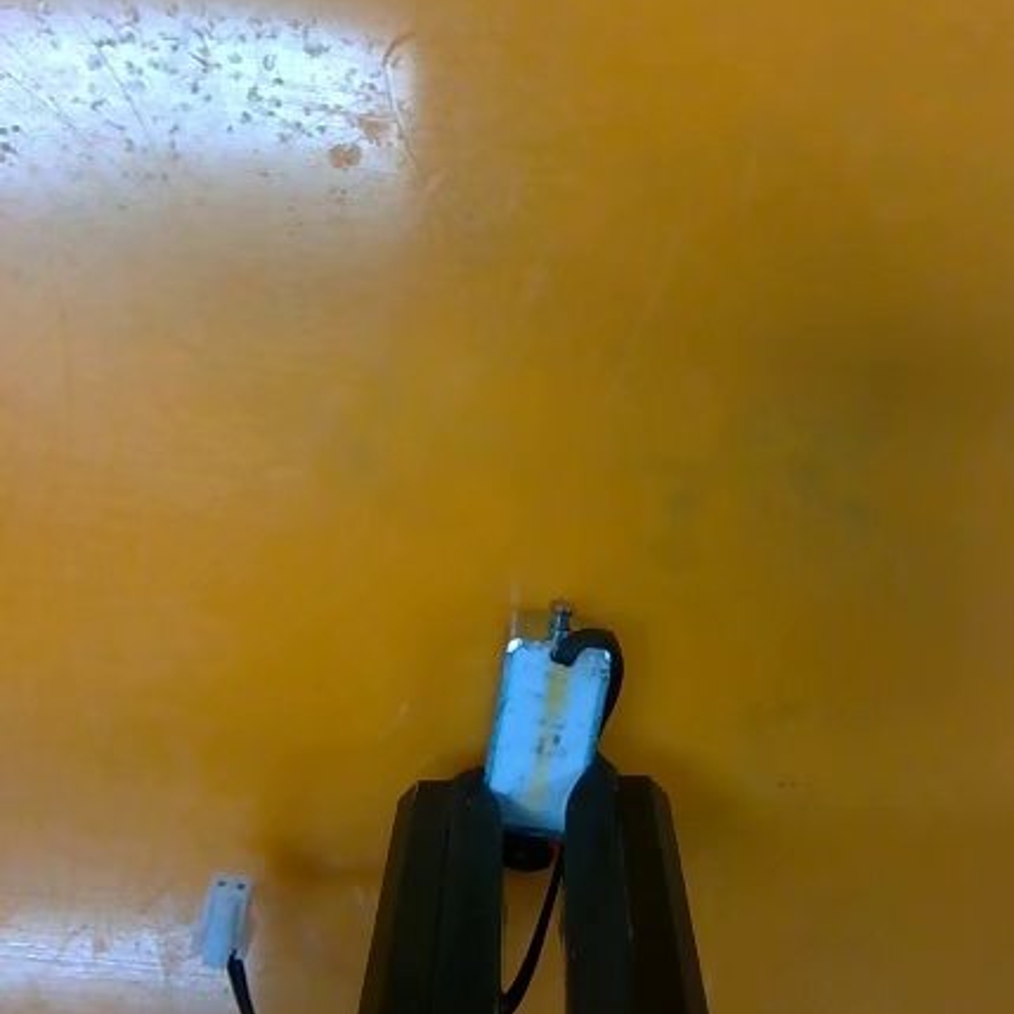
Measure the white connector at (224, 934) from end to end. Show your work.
Real span ≈ 1.0 cm
Endpoints: (221, 968), (230, 874)
Span in the image = √((230 - 221)² + (968 - 874)²) = 94 px
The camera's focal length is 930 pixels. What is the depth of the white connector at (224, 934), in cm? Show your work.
Distance = focal length × real span / span in the image = 930 × 1.0 / 94 = 9.9 cm
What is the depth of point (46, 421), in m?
0.10
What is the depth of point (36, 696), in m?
0.10
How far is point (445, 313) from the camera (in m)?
0.10
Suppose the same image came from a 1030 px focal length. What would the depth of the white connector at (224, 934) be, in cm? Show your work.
Distance = focal length × real span / span in the image = 1030 × 1.0 / 94 = 11.0 cm
